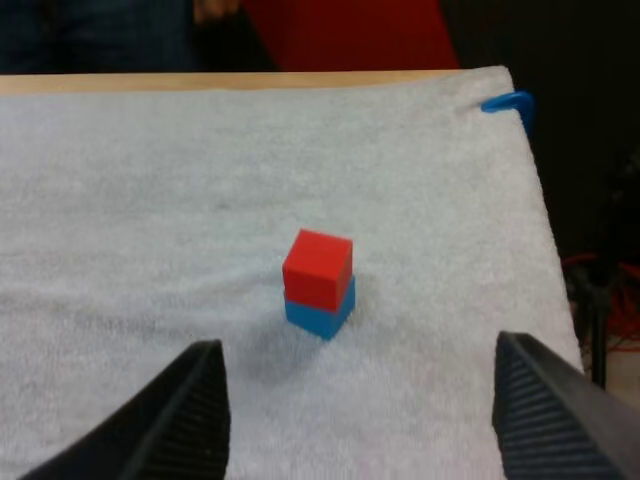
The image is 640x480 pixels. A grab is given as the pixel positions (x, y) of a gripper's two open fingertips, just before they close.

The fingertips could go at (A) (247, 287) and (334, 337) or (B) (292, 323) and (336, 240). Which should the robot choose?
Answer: B

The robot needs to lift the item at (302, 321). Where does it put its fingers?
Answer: [[279, 257], [362, 306]]

